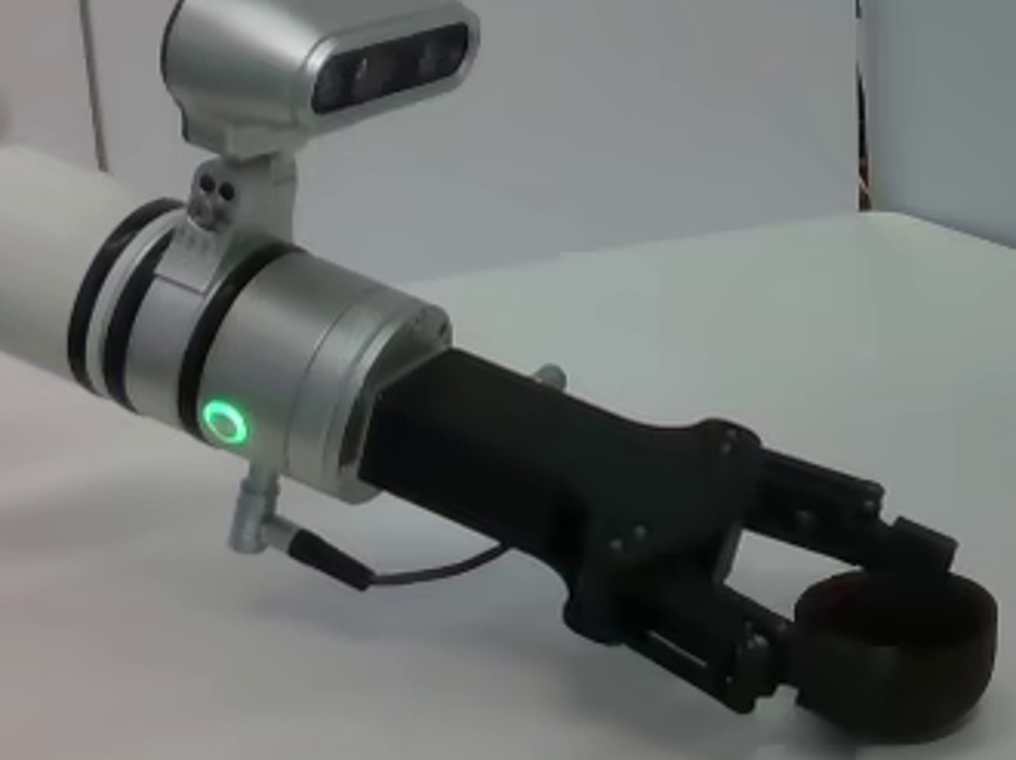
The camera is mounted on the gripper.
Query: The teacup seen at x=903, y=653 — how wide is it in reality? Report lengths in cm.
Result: 5 centimeters.
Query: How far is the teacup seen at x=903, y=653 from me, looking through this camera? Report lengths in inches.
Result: 18 inches.
